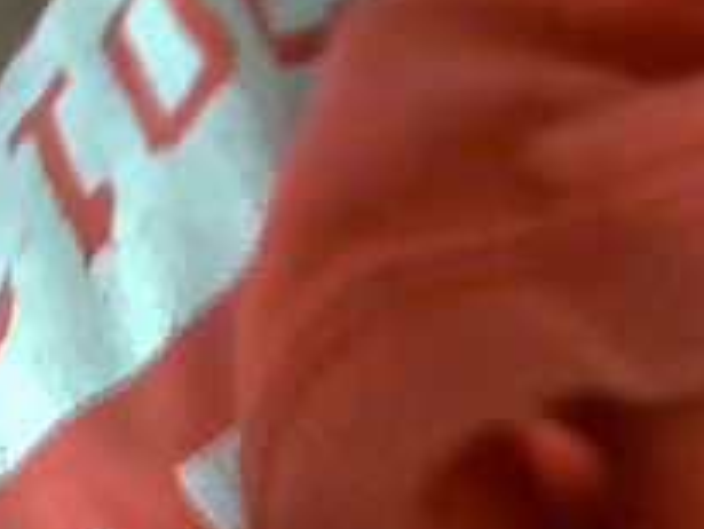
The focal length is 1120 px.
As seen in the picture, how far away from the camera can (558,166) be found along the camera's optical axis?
10.2 centimetres

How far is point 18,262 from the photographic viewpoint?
174mm

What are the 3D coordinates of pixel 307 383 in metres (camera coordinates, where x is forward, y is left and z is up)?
(0.098, 0.004, -0.011)

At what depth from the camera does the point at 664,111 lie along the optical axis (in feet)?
0.34

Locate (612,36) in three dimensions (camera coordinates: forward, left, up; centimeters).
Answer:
(11.6, -2.6, 2.3)

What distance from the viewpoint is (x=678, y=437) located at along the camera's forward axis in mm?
99

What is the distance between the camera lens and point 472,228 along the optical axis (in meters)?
0.10

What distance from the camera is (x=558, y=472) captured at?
0.10 meters

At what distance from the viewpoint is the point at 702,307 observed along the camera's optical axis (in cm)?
9.5

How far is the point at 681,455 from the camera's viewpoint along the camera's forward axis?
9.9 centimetres

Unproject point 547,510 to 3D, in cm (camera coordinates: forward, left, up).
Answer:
(10.0, -1.8, -2.2)

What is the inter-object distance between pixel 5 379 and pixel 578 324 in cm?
11.2

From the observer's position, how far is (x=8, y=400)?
177 millimetres
